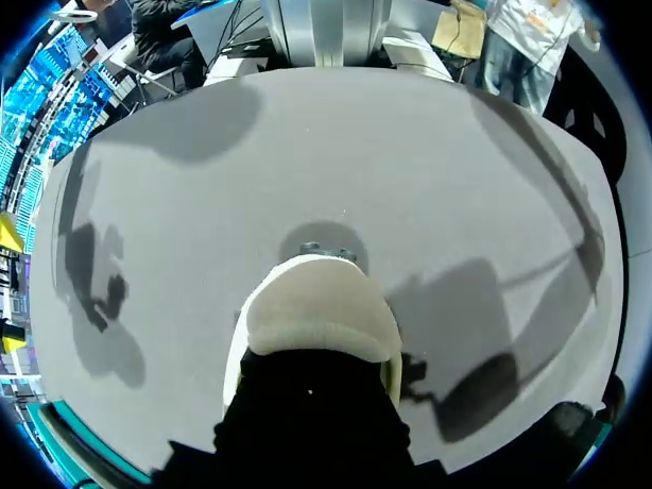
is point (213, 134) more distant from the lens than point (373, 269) yes
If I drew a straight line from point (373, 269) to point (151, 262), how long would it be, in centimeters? 21.4 cm
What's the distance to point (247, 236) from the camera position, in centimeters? 18.1 cm
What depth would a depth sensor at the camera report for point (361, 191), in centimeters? 18.7 cm
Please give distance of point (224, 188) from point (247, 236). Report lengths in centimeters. 5.5 cm
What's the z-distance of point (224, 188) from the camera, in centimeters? 19.1 cm
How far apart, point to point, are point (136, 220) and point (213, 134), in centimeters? 13.4 cm
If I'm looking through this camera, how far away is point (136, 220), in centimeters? 18.8 cm
